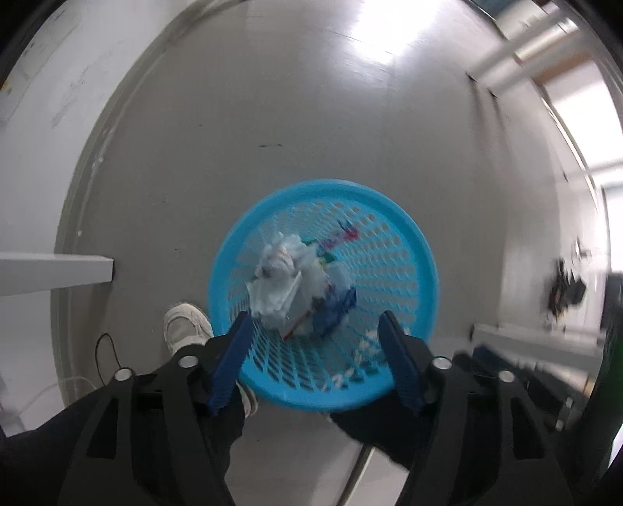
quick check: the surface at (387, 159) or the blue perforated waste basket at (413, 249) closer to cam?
the blue perforated waste basket at (413, 249)

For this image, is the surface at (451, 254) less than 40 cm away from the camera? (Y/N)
N

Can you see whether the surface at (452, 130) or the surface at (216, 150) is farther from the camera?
the surface at (452, 130)

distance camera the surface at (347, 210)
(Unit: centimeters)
30.1 cm

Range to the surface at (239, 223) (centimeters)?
23.1 cm

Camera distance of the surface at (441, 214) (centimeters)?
58.2 cm

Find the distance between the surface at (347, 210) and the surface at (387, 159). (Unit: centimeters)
34.3 cm

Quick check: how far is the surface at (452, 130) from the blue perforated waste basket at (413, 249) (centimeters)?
62.2 cm

